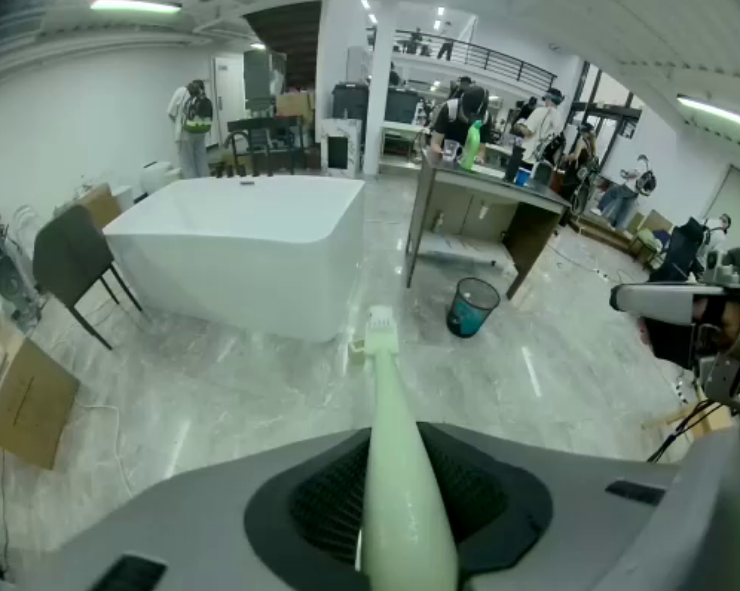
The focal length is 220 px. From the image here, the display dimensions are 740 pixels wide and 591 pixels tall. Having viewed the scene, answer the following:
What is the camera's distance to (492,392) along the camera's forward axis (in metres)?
0.94

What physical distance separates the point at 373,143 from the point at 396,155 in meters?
0.45

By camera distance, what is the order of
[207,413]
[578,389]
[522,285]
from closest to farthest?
[207,413]
[578,389]
[522,285]

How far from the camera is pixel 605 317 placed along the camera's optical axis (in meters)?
1.37

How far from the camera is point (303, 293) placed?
2.930 feet

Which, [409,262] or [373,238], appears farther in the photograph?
[373,238]

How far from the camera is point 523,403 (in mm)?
889

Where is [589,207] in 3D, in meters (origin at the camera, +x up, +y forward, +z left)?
(1.725, 2.875, -3.934)

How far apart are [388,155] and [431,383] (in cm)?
347.2

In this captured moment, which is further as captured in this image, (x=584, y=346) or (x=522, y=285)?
(x=522, y=285)

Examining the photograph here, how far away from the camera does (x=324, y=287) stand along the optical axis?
34.88 inches

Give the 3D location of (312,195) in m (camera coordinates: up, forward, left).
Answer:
(0.575, 1.236, 0.333)

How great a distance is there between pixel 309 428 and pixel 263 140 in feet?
12.84

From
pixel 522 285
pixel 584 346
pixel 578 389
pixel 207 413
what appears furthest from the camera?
pixel 522 285

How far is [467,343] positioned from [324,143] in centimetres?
294.8

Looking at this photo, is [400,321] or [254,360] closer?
[254,360]

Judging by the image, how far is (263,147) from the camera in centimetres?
307.5

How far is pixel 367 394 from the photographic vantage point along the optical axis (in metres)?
0.94

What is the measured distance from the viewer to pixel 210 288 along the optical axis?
3.198 feet

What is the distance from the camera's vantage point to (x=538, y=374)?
999 mm

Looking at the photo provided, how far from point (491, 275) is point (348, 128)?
8.130ft

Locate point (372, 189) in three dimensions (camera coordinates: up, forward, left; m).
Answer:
(1.364, 2.756, -0.010)

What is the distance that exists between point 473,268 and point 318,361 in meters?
1.34
